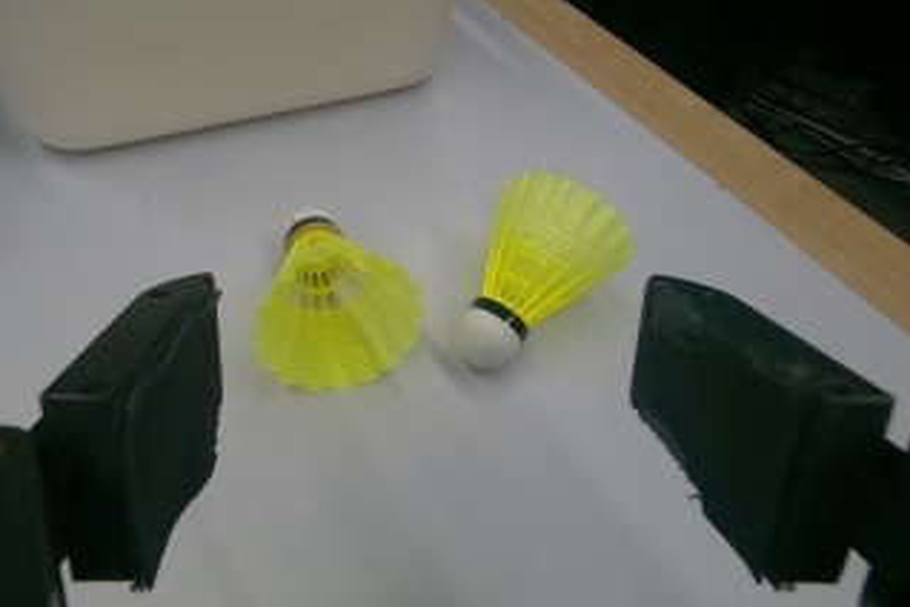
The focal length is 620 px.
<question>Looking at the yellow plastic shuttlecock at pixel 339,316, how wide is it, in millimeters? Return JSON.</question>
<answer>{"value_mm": 61}</answer>
